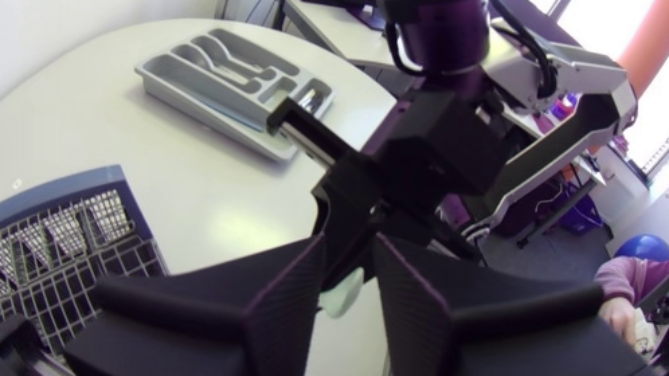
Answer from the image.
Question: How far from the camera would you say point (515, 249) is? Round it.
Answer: ~66 in

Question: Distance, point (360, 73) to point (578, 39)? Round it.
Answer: ~84 in

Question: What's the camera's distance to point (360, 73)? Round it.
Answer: ~34 in

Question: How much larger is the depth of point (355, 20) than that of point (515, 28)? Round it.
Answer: ~41 in

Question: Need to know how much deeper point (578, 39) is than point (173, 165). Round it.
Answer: ~46 in

